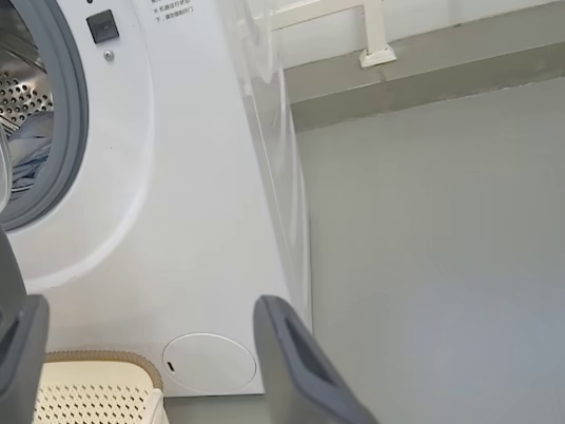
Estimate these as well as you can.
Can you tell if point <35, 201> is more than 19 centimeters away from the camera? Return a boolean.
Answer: True
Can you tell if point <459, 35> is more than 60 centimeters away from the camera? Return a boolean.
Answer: True
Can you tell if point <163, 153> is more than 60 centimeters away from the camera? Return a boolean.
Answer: False
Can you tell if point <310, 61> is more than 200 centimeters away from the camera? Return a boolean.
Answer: False
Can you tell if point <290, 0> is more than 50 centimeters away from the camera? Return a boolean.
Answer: True
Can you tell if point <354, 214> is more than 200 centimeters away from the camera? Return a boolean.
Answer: False
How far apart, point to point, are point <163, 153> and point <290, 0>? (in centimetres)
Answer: I get 86.0 centimeters.
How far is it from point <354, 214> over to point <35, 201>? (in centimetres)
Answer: It's about 56.6 centimeters.
